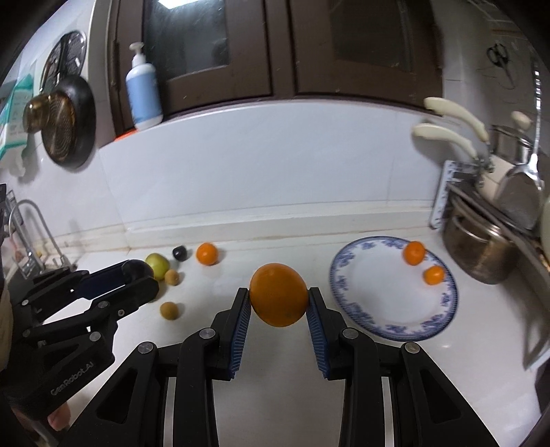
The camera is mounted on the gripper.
As seen in the photo, which lies farther from the camera: the spot at x=141, y=334 or the spot at x=277, y=184?
The spot at x=277, y=184.
depth check: the spot at x=225, y=393 vs the spot at x=152, y=211, which is farther
The spot at x=152, y=211.
Compare the depth of the spot at x=277, y=114 and the spot at x=266, y=208; which is closer to the camera?
The spot at x=277, y=114.
What is the depth value of the spot at x=287, y=187 in centimetres?
36.2 cm.
